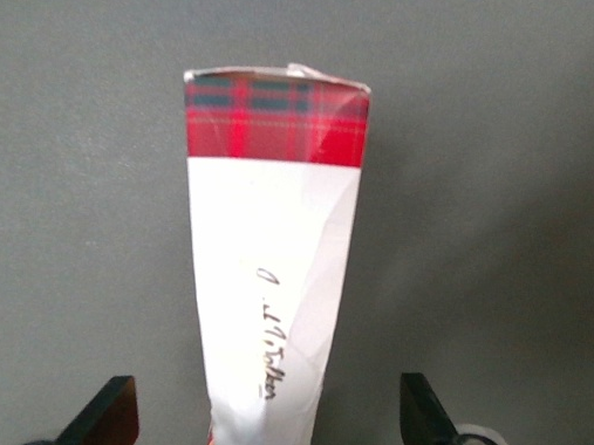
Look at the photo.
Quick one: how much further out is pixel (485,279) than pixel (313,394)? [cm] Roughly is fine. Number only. 10
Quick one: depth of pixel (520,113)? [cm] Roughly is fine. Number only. 20
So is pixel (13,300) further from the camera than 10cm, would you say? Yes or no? yes
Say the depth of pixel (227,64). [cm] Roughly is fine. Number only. 19
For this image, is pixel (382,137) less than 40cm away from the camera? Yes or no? yes
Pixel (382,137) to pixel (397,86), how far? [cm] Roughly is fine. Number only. 2
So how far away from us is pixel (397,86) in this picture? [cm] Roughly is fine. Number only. 20
